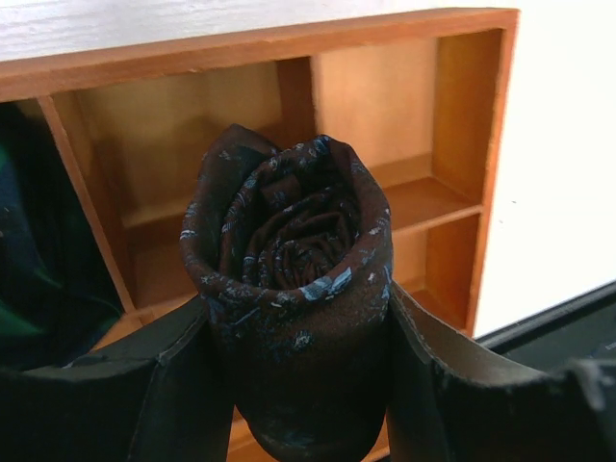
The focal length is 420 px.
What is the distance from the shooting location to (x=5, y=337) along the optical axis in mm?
120

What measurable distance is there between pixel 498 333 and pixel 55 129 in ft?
1.118

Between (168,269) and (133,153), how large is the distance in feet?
0.169

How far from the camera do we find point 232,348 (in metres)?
0.095

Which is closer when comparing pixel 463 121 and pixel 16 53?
pixel 16 53

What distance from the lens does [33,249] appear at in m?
0.123

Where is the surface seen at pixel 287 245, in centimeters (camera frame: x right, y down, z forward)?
(-0.6, 0.4, 11.9)

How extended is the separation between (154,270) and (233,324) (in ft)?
0.340

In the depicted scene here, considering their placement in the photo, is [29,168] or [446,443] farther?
[29,168]

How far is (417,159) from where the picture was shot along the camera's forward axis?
0.758 feet

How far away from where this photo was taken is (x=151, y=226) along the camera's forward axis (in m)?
0.196

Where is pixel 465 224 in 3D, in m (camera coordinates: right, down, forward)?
(0.085, -0.003, 0.221)

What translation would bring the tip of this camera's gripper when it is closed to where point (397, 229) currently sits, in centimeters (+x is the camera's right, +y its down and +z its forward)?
(4.1, -1.9, 4.5)

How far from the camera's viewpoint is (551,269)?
32.9 centimetres

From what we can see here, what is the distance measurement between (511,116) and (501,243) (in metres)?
0.094

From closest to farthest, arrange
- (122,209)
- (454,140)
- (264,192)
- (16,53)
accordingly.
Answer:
(264,192), (16,53), (122,209), (454,140)

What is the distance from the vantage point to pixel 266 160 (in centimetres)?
13.4

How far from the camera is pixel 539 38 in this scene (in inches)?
8.89

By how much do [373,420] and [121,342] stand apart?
0.070 m

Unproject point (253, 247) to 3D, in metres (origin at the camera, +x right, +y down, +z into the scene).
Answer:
(-0.015, 0.005, 0.117)

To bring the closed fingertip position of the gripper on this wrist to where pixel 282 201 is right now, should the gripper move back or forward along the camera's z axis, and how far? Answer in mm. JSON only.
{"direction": "back", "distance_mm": 26}

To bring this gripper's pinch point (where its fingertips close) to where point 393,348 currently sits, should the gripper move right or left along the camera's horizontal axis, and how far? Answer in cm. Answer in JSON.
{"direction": "right", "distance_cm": 1.9}

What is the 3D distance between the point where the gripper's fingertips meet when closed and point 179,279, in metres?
0.061

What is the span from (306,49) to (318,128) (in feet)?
0.100

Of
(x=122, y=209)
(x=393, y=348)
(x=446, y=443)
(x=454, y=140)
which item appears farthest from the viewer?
(x=454, y=140)

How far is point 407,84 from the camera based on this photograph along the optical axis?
0.687 ft

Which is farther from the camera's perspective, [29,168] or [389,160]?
[389,160]
